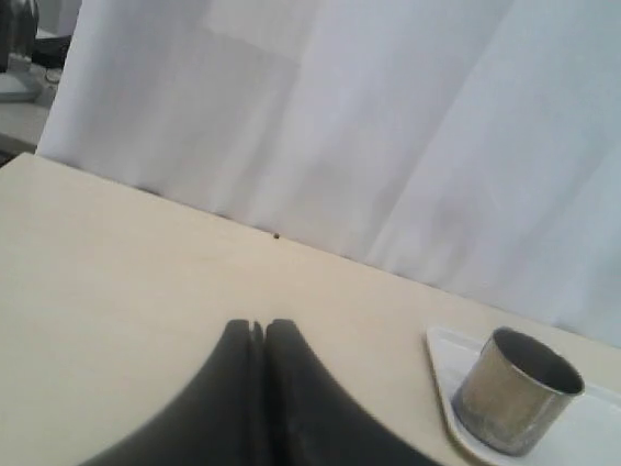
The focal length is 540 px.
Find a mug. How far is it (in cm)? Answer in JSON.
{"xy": [519, 385], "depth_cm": 44.8}
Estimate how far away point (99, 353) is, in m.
0.404
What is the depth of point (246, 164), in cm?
64.8
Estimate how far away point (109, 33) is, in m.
0.581
